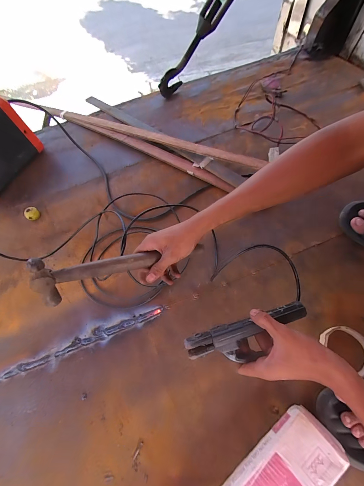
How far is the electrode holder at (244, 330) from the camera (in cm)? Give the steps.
Edges: (187, 351), (306, 314)
True size ~ 19.5 cm
Size in the image = sqrt((306 - 187)**2 + (351 - 314)**2) = 125 px
Focal length ~ 210 px
Depth = focal length * true size / size in the image = 210 * 19.5 / 125 = 32.8 cm
